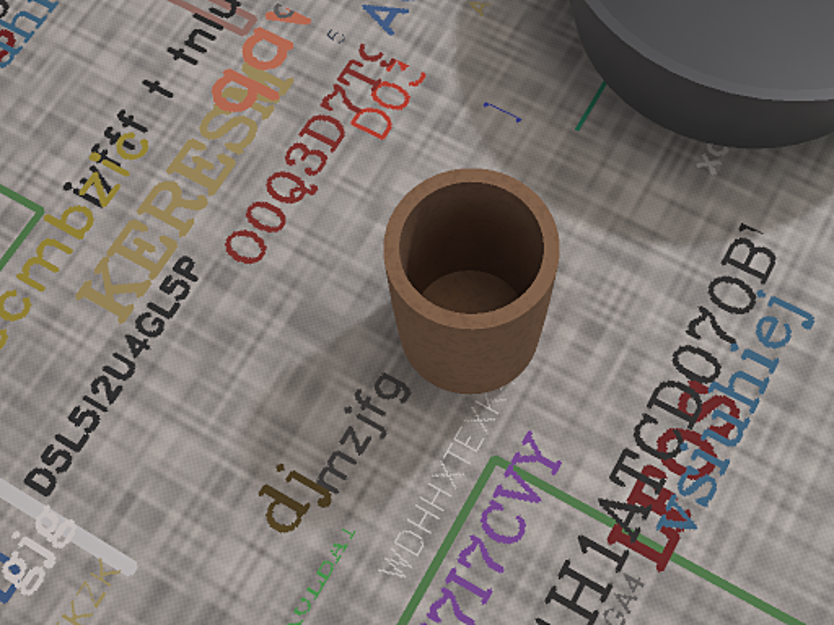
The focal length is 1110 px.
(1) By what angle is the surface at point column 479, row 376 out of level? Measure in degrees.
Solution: 88 deg
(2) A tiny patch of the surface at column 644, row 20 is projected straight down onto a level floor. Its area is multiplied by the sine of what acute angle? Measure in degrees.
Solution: 90 deg
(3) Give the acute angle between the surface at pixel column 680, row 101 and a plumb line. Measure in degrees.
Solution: 13 deg
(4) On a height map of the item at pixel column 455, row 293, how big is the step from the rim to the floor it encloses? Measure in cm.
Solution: 4.9 cm
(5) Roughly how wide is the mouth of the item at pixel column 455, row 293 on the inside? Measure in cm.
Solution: 3.2 cm
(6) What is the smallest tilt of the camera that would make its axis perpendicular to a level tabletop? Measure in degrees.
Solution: 21 deg
